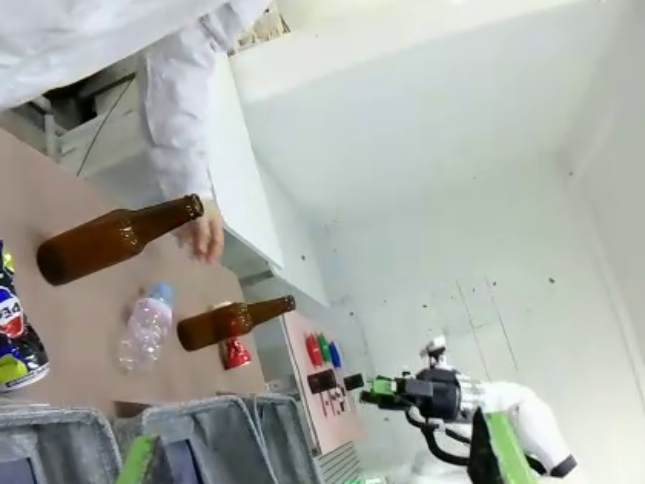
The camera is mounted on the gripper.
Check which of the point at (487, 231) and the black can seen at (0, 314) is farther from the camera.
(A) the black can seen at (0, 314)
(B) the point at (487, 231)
B
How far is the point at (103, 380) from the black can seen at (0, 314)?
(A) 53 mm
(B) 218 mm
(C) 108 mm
B
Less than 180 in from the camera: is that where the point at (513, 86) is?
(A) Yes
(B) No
A
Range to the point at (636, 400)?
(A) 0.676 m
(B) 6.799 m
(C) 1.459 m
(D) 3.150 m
D
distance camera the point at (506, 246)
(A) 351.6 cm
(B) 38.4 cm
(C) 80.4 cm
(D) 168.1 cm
A
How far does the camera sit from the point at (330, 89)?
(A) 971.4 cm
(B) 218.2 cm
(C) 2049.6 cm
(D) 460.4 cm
B
